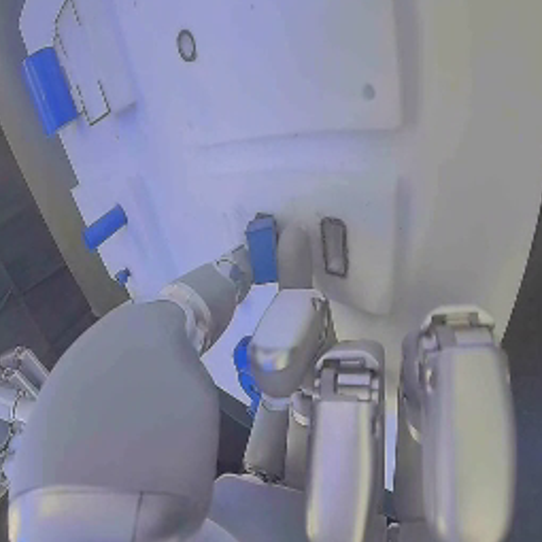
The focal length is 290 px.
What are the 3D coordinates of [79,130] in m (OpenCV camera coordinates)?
(-0.176, -0.113, 0.224)

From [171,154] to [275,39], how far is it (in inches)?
3.85

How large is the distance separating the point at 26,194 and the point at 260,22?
44.49 inches

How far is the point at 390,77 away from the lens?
0.08 metres

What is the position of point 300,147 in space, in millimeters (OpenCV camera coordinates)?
(13, -42, 120)

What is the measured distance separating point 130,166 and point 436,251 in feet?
0.68

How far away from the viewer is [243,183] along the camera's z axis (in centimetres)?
14.2

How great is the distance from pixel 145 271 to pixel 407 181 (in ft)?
0.75

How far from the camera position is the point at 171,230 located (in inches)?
8.33

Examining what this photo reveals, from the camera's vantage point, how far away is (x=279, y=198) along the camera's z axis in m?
0.13

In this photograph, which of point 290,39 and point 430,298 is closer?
point 290,39

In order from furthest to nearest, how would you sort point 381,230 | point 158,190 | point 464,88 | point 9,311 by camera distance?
point 9,311, point 158,190, point 381,230, point 464,88

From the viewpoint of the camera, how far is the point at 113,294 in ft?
1.38

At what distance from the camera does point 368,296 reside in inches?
4.97

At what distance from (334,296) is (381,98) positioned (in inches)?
2.99

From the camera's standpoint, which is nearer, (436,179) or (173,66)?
(436,179)

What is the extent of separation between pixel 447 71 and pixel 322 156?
0.06 meters

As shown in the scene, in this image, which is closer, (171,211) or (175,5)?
(175,5)

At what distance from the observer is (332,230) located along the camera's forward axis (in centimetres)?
12.1

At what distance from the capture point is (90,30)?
0.13 meters

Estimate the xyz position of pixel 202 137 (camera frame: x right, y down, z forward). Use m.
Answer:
(-0.033, -0.055, 0.138)

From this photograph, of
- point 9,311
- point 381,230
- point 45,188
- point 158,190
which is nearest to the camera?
point 381,230

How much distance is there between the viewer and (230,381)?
0.29m
